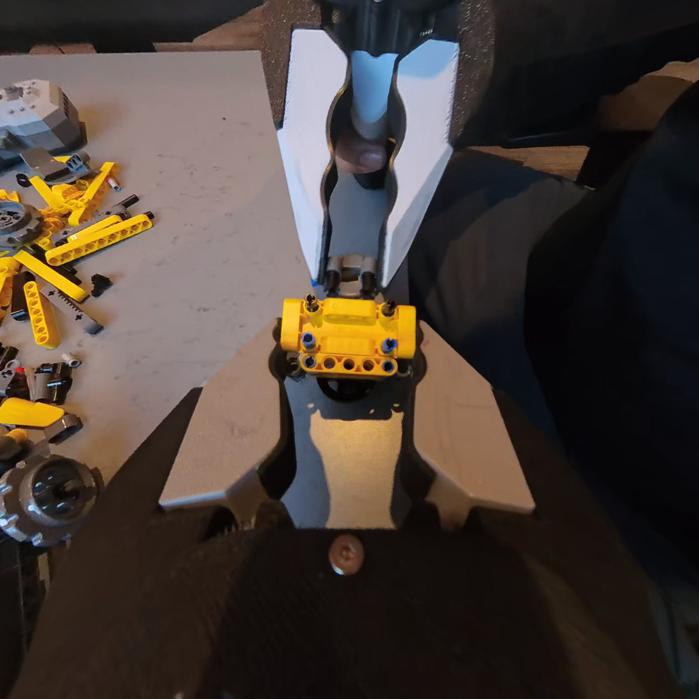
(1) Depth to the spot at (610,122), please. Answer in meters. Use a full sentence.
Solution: From where the picture was taken, the spot at (610,122) is about 0.310 m away.
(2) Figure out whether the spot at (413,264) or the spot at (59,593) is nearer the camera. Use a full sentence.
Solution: Checking the spot at (59,593) against the spot at (413,264), the one with less depth is the spot at (59,593).
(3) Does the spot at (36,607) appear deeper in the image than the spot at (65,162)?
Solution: no
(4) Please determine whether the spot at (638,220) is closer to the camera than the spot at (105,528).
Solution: no
